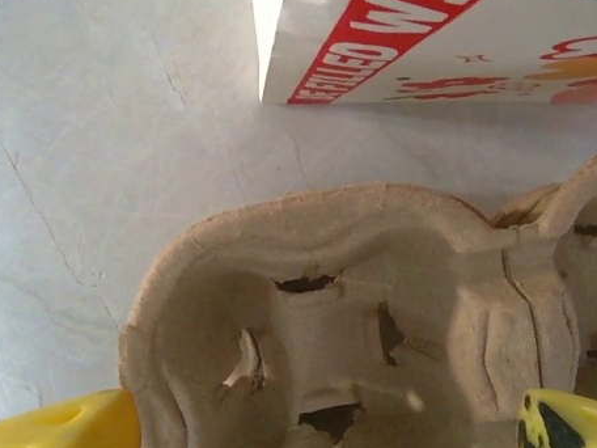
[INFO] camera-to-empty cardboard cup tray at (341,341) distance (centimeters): 17.4
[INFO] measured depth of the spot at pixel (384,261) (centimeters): 16.9
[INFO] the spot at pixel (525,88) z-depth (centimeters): 19.6
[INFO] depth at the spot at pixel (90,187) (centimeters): 24.3
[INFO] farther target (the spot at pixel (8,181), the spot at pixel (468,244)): spot at pixel (8,181)
